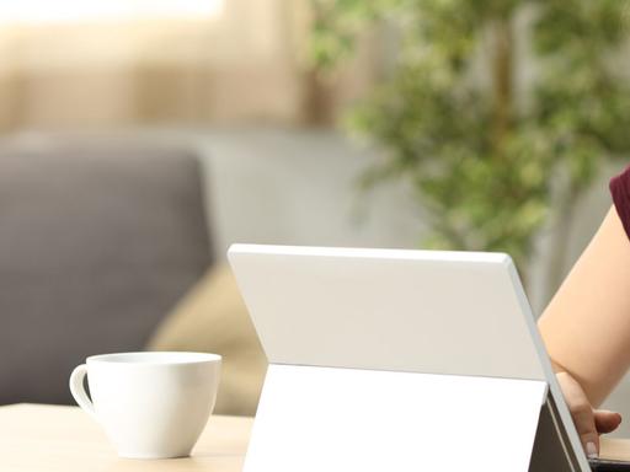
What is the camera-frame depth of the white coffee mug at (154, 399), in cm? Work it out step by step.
Edges: (69, 387), (219, 387)
True span parallel to the image plane: about 10.8 cm
Span in the image = 219 - 69 = 150 px
Focal length: about 2930 px
Distance = focal length * true span / span in the image = 2930 * 10.8 / 150 = 211.0 cm
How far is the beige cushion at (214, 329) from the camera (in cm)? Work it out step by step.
Edges: (163, 320), (255, 410)
True span parallel to the image plane: about 17.1 cm
Span in the image = sqrt((255 - 163)^2 + (410 - 320)^2) = 129 px
Distance = focal length * true span / span in the image = 2930 * 17.1 / 129 = 388.4 cm
